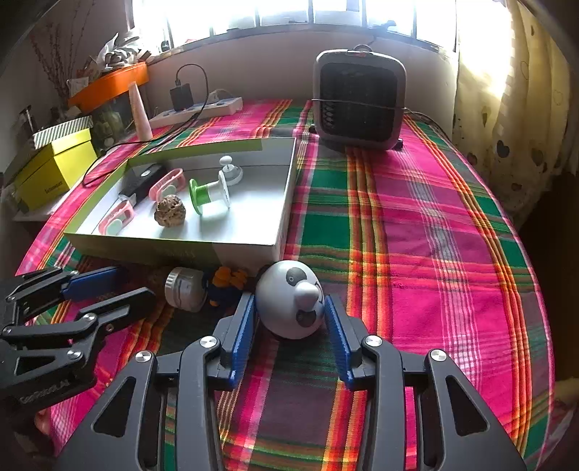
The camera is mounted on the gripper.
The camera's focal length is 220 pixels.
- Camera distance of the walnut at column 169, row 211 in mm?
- The camera is separated from the walnut at column 169, row 211 by 167mm.
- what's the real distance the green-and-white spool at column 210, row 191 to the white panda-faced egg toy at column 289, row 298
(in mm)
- The green-and-white spool at column 210, row 191 and the white panda-faced egg toy at column 289, row 298 sit about 120mm from each other.
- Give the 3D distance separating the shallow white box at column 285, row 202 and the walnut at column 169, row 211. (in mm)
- Measured point to point, the shallow white box at column 285, row 202 and the walnut at column 169, row 211 are 99mm apart.
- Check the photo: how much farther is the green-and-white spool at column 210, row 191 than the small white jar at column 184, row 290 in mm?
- Compared with the small white jar at column 184, row 290, the green-and-white spool at column 210, row 191 is farther from the lens by 60mm.
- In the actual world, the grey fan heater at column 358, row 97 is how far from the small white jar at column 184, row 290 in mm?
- Going straight from the grey fan heater at column 358, row 97 to the small white jar at column 184, row 290 covers 262mm.
